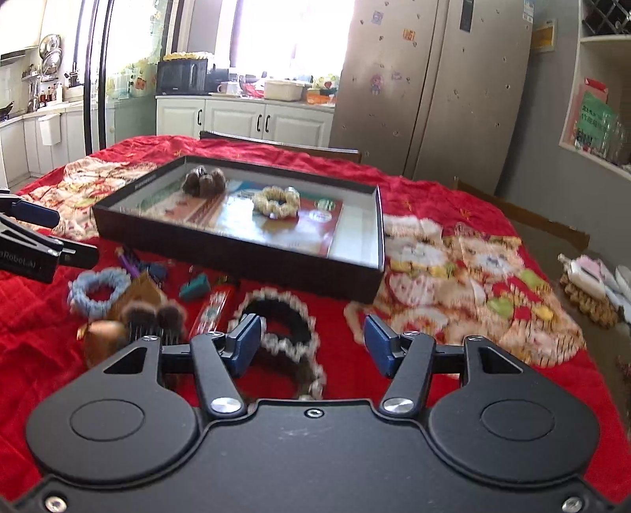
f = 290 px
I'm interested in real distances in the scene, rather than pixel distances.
Prompt: How far is the spot at <413, 94> away from the spot at <523, 249>? A rough figure will do. Don't use digits.
Response: One hundred nine centimetres

Prompt: Please tell me the depth of the spot at <413, 94> as seen from the camera. A rough figure will do. Don't use digits.
Response: One hundred nineteen centimetres

Prompt: How far do you reckon the spot at <464, 52> is from the spot at <117, 32>? A rough figure will do. Don't use digits.
Response: Two hundred sixteen centimetres

Prompt: Tell me the distance from the viewpoint to the spot at <224, 15>. A rough figure will do. Don't use digits.
Response: One hundred seventy centimetres

Prompt: I want to know how far the spot at <523, 249> is from the camera. A rough figure will do. Don't use digits.
Response: Thirty-nine centimetres

